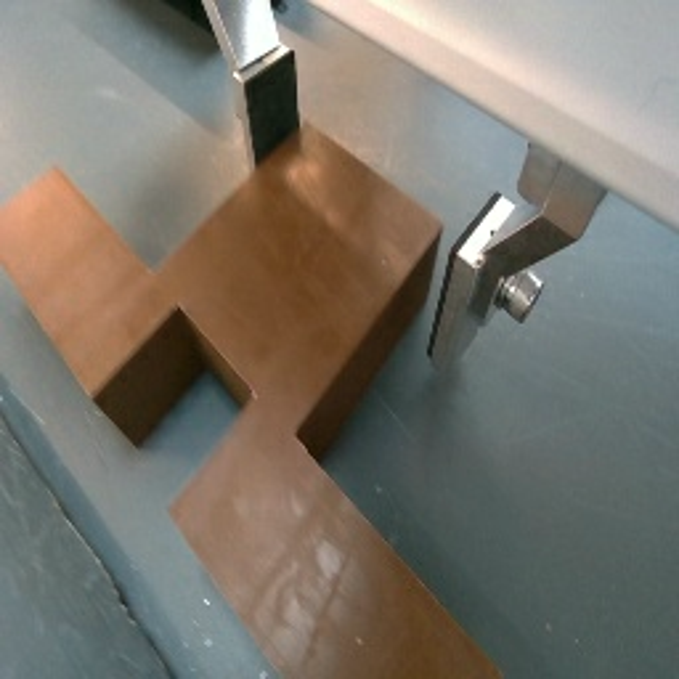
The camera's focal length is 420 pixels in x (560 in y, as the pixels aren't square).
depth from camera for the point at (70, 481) around 13.3 centimeters
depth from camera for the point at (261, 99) around 15.0 centimeters
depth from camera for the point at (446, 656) around 8.4 centimeters
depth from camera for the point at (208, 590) around 11.9 centimeters
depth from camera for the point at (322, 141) around 14.9 centimeters
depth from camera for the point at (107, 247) around 13.2 centimeters
